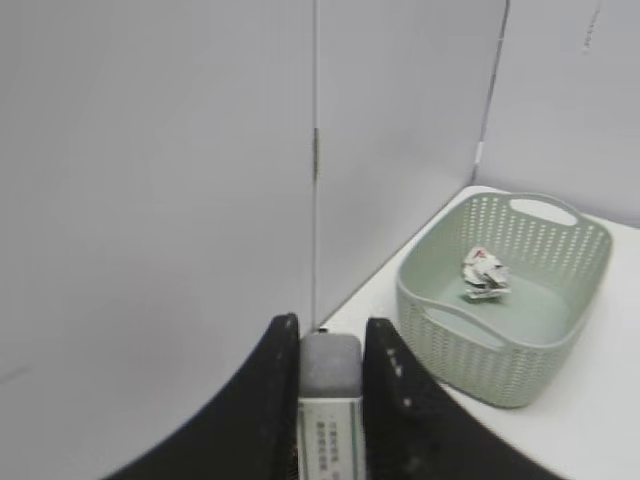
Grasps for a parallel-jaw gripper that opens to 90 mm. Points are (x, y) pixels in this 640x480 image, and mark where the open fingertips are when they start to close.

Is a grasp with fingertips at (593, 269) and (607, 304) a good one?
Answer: No

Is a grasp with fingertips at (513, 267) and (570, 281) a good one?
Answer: No

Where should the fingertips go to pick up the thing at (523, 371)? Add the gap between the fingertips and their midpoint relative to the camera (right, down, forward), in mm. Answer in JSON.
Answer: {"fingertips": [[464, 291], [511, 311]], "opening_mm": 50, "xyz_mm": [176, 82, 519]}

